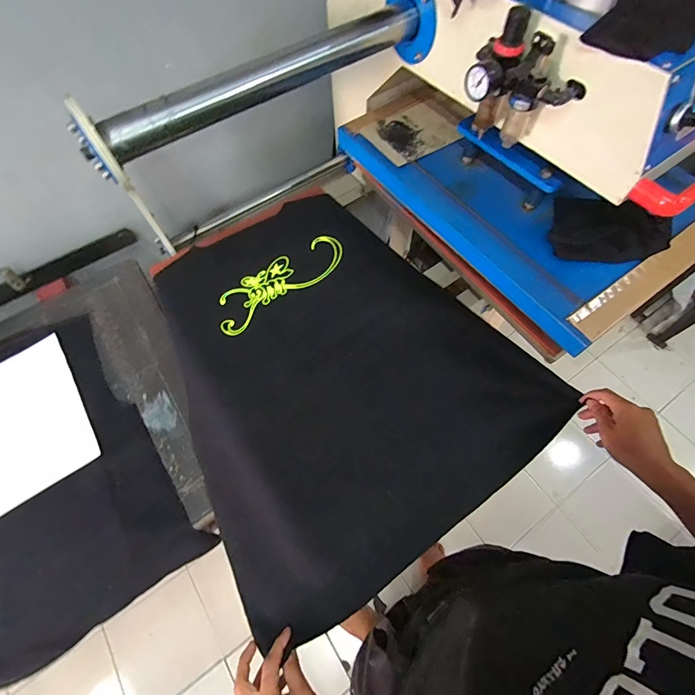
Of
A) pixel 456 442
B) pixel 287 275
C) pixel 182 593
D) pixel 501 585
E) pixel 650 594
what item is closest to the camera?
pixel 650 594

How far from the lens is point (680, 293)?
5.497 ft

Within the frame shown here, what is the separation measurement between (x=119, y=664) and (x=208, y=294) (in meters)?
1.423

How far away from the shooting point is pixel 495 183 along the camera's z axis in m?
0.663

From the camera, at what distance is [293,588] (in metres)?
0.507

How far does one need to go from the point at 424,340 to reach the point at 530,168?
12.34 inches

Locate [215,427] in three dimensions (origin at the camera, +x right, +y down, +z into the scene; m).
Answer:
(-0.214, 0.129, 0.594)

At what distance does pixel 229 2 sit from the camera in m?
1.054

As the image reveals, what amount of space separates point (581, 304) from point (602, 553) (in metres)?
1.204

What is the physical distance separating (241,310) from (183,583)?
3.802 ft

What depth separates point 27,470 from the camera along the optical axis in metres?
0.685

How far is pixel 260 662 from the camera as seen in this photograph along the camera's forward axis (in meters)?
0.467

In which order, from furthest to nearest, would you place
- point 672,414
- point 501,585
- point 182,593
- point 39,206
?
point 672,414 > point 182,593 > point 39,206 > point 501,585

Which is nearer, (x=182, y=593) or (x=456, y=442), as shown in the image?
(x=456, y=442)

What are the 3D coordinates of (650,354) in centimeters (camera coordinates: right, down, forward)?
(142.0, 3.4, 171.9)

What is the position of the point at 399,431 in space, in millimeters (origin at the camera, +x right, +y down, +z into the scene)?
(85, 137, 603)

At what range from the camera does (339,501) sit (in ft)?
1.835

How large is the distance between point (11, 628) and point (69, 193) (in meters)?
0.832

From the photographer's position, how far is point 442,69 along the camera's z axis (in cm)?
60.4

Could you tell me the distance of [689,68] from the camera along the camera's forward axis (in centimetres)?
39.6

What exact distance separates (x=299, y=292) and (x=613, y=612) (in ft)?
1.951

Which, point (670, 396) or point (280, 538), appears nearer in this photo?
point (280, 538)

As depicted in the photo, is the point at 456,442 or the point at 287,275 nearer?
the point at 456,442
